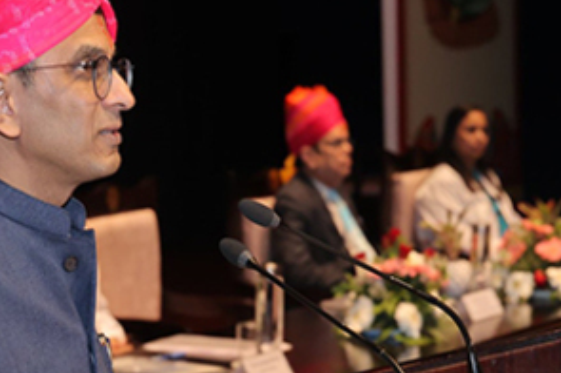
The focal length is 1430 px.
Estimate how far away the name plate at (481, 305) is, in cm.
390.7
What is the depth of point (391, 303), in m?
3.54
